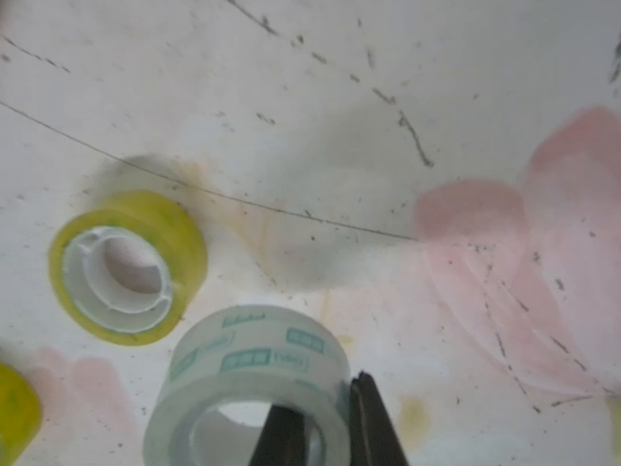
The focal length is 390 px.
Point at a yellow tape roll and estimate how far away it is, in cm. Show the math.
Position in the image: (140, 224)
Opposite edges: (95, 209), (168, 333)
Apparent size = sqrt((168 - 95)^2 + (333 - 209)^2) = 144 px
Actual size ≈ 4.3 cm
Depth = focal length * actual size / apparent size = 390 * 4.3 / 144 = 11.6 cm
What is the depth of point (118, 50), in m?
0.120
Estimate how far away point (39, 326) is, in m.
0.153
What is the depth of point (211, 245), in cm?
13.6
